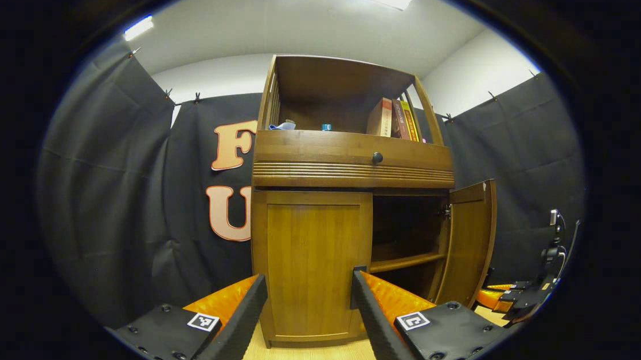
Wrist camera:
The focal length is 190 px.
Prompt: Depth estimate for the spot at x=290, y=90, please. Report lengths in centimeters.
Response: 77.9 centimeters

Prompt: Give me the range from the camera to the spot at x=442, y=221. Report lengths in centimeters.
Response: 46.5 centimeters

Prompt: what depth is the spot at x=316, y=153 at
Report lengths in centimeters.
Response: 41.3 centimeters

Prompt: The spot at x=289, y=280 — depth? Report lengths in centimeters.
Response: 36.4 centimeters

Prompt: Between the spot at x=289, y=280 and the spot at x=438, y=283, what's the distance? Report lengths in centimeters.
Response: 47.3 centimeters

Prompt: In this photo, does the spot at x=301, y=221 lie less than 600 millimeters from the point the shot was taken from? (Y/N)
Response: Y

